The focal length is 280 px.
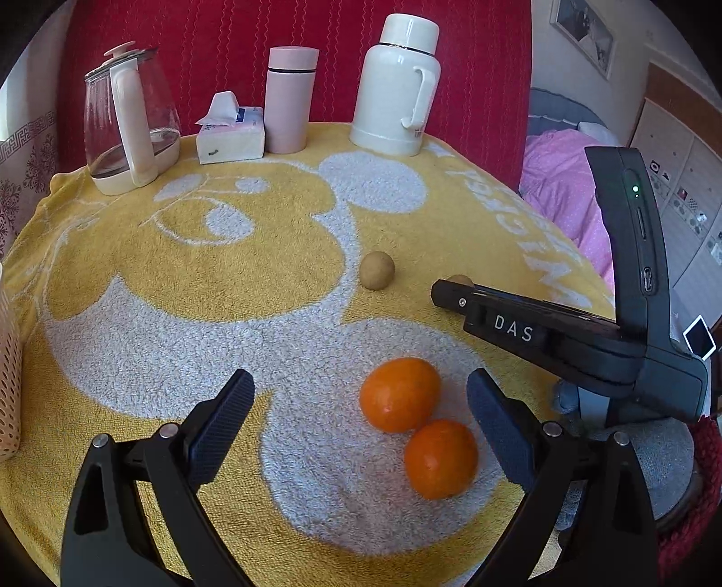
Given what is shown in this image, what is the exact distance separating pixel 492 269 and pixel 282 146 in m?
0.311

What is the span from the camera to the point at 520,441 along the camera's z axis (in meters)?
0.064

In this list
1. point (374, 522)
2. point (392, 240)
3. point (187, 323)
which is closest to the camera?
point (374, 522)

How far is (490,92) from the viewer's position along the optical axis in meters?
0.740

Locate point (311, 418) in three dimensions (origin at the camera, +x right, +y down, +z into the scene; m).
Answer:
(-0.025, 0.065, 0.135)

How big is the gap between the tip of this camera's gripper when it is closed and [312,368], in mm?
36

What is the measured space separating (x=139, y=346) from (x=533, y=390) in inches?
10.66

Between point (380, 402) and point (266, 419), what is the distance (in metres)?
0.062

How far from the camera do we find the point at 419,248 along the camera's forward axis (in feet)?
0.796

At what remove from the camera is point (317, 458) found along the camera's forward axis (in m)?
0.121

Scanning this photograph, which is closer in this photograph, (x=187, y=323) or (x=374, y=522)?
(x=374, y=522)

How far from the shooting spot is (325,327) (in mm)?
175

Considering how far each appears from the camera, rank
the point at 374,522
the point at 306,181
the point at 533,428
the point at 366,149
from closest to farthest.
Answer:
the point at 533,428, the point at 374,522, the point at 306,181, the point at 366,149

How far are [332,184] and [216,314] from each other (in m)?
0.187

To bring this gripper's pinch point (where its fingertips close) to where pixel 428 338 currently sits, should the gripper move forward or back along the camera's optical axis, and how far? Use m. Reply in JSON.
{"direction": "forward", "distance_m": 0.050}

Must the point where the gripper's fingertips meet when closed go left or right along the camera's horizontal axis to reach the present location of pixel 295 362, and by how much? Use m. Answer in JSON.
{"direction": "left", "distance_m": 0.036}

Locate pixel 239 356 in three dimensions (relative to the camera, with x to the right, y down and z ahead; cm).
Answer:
(-6.9, 3.6, 15.0)

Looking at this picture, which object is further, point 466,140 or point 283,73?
point 466,140

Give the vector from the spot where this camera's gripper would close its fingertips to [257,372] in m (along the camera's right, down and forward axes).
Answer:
(-0.057, 0.009, 0.016)

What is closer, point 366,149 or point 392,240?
point 392,240

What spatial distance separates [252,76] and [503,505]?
886mm

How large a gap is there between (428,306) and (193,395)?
0.550 feet

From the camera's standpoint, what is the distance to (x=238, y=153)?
1.007 ft

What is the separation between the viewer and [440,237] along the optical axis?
25.9cm

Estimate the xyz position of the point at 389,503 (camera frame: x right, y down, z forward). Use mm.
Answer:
(15, 101, 107)

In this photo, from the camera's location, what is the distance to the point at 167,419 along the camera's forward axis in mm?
115

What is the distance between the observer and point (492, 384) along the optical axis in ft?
0.312
